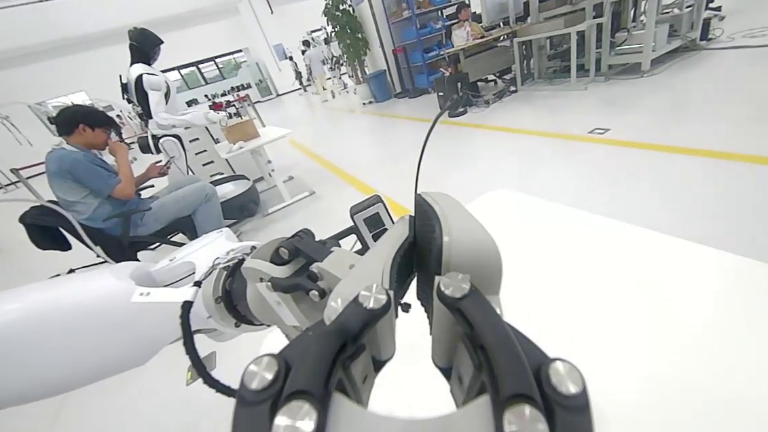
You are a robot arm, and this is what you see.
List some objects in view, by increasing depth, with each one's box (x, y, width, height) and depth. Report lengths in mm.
white humanoid robot: [126, 27, 94, 152], 2083 mm
cardboard box: [222, 119, 38, 24], 2630 mm
white desk: [215, 126, 99, 89], 2676 mm
blue trash bin: [366, 69, 26, 34], 5171 mm

